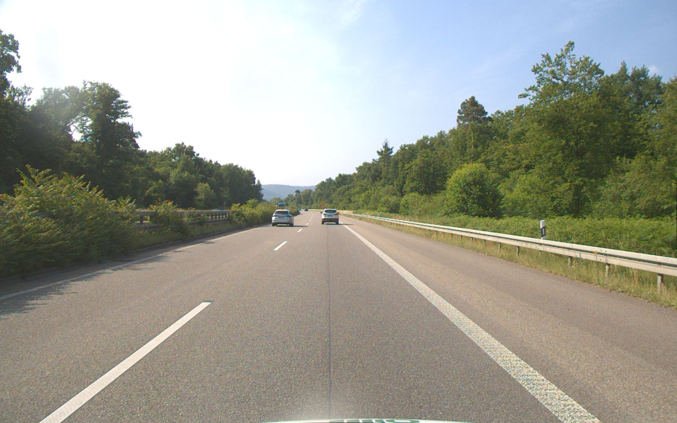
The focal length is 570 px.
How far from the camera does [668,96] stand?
1881 inches

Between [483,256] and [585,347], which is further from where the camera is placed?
[483,256]

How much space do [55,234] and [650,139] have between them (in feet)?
155

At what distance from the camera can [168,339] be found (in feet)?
22.0

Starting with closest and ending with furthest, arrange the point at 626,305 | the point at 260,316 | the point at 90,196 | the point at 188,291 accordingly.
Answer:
the point at 260,316
the point at 626,305
the point at 188,291
the point at 90,196

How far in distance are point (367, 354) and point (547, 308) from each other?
452cm

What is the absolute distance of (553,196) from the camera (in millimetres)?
43551

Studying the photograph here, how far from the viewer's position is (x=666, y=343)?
6821 mm

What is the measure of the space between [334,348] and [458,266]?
10.1 m

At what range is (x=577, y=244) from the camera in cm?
1410

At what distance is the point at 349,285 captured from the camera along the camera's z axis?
11.7 m

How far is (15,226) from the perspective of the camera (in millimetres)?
11949

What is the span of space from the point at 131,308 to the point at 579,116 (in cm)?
3893

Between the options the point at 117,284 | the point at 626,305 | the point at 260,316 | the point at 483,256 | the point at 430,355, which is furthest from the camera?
the point at 483,256

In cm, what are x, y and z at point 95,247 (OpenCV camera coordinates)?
(-671, 103, 1540)

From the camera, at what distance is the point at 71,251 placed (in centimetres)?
1417

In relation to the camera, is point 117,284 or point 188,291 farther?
point 117,284

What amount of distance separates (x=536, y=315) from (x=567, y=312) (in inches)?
26.7

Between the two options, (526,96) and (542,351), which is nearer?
(542,351)

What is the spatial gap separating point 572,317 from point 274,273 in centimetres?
740

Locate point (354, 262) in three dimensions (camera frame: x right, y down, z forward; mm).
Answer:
(297, 1533, 16710)

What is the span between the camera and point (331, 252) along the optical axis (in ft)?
67.1

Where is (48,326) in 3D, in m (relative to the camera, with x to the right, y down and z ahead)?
(-3.84, 1.46, 7.41)
